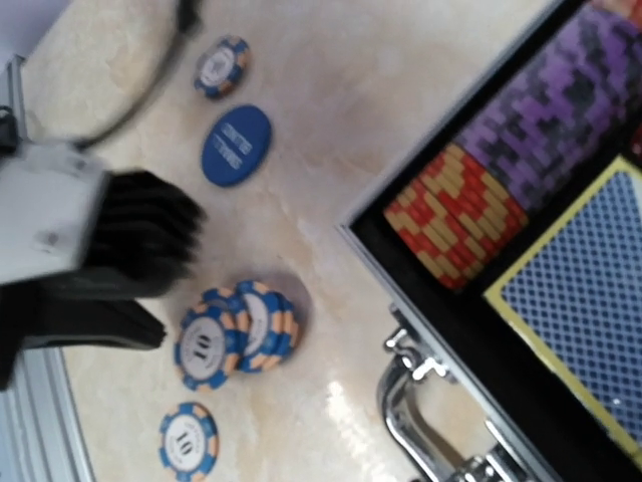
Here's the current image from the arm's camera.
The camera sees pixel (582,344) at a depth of 14.1 centimetres.
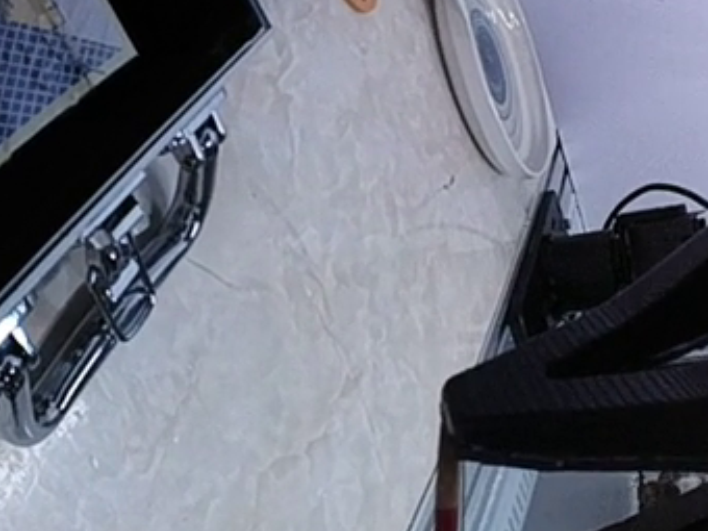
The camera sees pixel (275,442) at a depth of 26.0 centimetres.
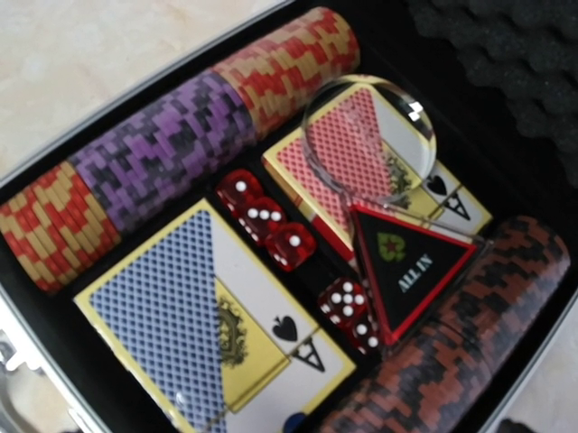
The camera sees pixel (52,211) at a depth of 15.2 centimetres.
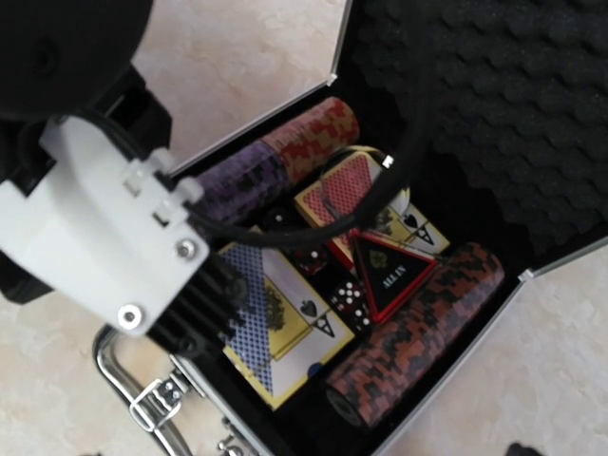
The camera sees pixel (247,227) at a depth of 29.7 centimetres.
